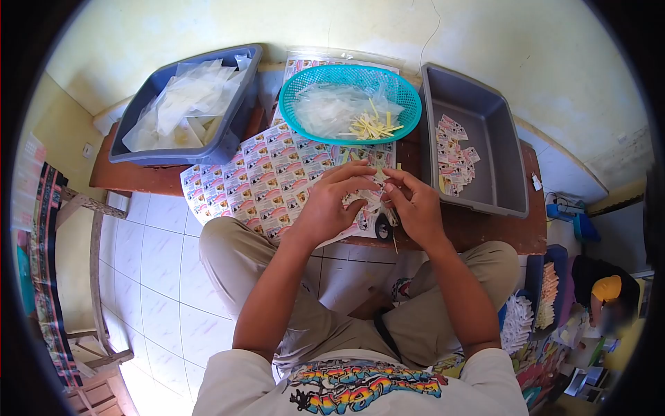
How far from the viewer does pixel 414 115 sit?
418 mm

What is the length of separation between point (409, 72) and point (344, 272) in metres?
0.703

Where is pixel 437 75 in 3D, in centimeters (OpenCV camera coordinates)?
(28.5, -39.2, 44.7)

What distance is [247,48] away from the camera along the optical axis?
408mm

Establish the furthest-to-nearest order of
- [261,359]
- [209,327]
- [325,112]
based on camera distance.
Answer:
[209,327], [325,112], [261,359]

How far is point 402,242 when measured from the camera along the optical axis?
0.484 meters

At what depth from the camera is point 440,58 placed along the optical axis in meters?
0.420

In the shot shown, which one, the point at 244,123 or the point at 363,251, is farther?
the point at 363,251

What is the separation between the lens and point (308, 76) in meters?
0.449

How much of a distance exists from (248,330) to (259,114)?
531 mm

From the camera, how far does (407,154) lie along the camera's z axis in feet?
1.684

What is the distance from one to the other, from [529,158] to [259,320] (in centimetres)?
96.7

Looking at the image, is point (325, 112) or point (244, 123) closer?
point (325, 112)

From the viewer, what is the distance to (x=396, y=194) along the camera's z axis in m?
0.341

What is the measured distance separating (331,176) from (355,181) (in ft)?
0.131

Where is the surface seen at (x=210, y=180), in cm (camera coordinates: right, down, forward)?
(-32.3, -9.2, 47.5)

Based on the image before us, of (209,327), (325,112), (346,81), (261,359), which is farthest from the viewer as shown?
(209,327)

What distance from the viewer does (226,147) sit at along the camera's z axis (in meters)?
0.478

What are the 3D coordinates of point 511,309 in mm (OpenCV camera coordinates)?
(796, 423, 639)

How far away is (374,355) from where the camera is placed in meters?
0.363

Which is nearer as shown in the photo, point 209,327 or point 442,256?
point 442,256

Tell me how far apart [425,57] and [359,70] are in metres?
0.200

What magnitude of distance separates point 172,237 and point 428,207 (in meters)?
0.967
